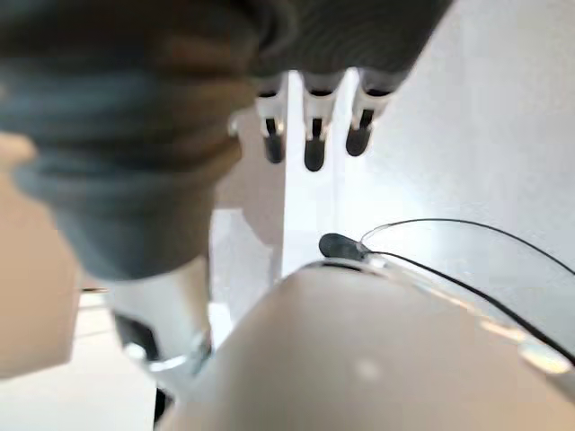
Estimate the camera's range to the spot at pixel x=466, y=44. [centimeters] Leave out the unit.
60.9
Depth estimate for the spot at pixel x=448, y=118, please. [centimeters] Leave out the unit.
59.5
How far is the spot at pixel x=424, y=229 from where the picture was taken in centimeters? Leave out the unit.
57.4
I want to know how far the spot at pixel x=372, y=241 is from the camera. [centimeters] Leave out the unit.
60.1
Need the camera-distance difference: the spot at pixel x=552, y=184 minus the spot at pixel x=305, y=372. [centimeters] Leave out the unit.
40.9
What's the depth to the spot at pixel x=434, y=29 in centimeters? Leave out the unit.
9.5
